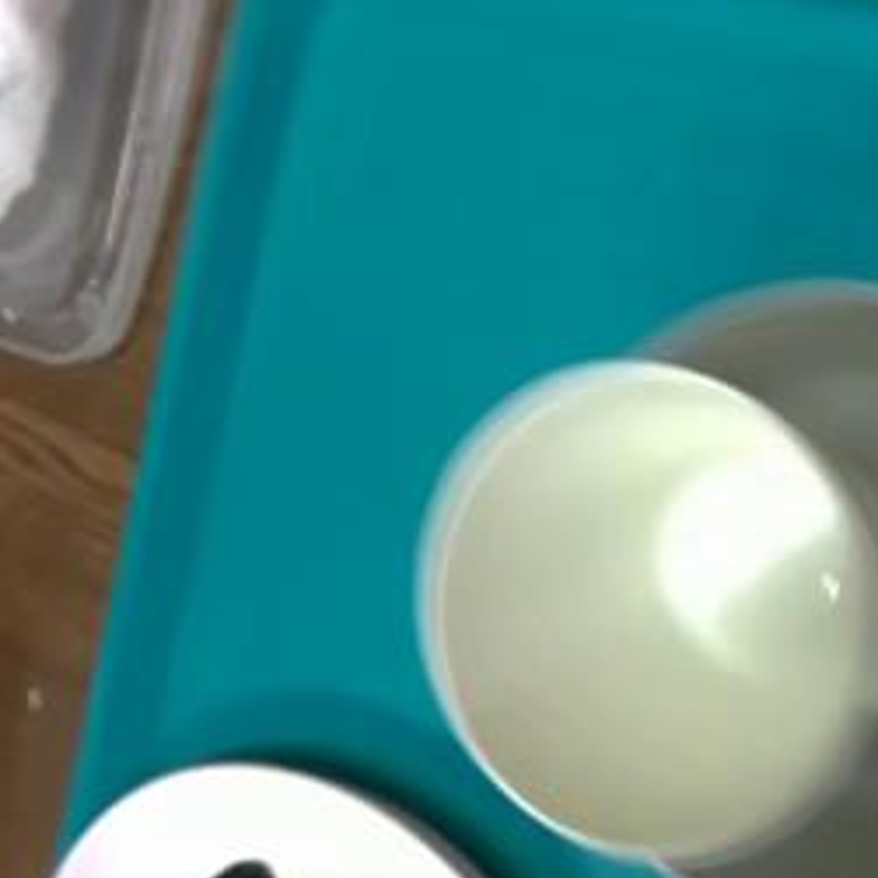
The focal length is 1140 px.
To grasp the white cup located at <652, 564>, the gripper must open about 2.9 inches.
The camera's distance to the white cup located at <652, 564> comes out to 6.9 inches.
